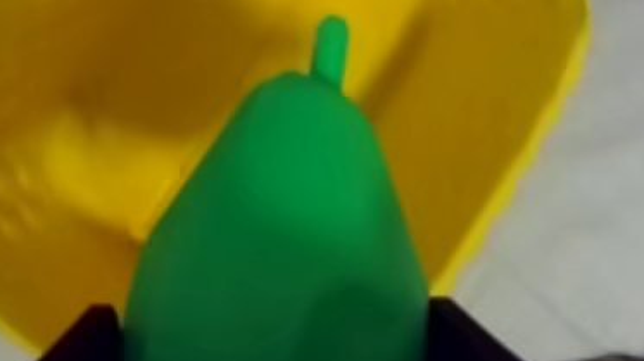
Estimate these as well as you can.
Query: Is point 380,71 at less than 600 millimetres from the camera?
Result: Yes
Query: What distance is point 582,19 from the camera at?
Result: The camera is 22.0 centimetres from point 582,19.
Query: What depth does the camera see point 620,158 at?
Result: Depth: 35.9 centimetres.
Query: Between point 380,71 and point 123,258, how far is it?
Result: That's roughly 15.4 centimetres.
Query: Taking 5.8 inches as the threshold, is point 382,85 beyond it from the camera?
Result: Yes
